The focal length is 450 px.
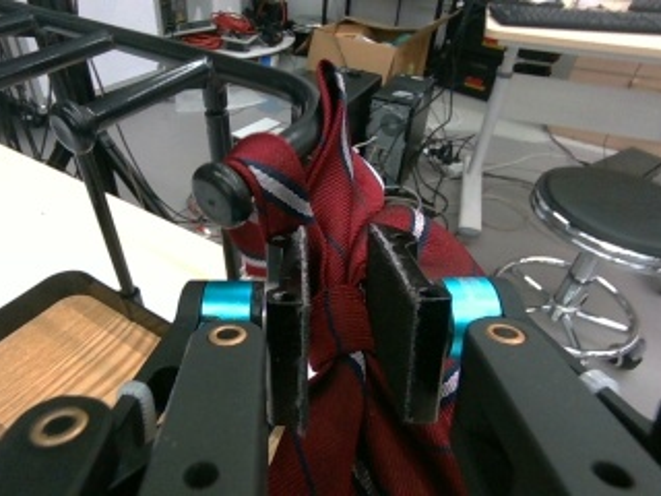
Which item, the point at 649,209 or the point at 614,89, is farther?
the point at 614,89

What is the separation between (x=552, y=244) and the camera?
1553mm

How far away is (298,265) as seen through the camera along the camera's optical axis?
0.10 meters

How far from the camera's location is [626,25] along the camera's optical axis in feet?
3.67

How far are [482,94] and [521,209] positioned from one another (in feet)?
3.85

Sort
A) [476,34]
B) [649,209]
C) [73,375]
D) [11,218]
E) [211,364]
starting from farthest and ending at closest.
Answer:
[476,34], [649,209], [11,218], [73,375], [211,364]

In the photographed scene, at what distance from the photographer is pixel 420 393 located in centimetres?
8.6

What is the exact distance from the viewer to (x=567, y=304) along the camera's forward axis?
1095mm

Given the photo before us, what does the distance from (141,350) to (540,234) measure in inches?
62.20

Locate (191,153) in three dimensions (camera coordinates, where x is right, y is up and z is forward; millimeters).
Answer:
(-618, 415, 1932)

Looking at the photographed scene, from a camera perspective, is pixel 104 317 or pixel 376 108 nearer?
pixel 104 317

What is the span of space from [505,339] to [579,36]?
49.51 inches

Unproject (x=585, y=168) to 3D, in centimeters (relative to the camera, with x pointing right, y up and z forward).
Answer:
(55.7, 17.5, 103.5)

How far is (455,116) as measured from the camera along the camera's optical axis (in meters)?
2.39

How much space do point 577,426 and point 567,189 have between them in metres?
1.01

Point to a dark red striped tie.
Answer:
[339,197]

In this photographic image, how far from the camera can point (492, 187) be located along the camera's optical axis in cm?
183.2

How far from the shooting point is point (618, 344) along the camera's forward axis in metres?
1.18
